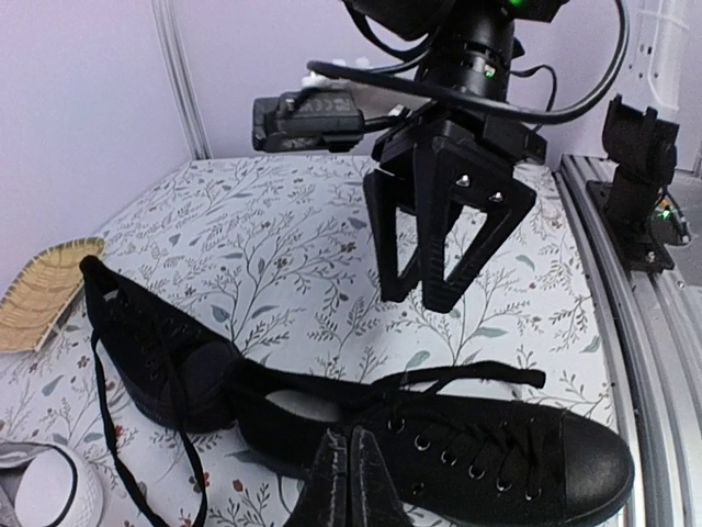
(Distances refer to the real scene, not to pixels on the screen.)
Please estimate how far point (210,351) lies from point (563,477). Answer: Straight line: 239 mm.
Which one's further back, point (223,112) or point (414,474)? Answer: My answer is point (223,112).
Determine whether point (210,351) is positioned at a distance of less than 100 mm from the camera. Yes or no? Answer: No.
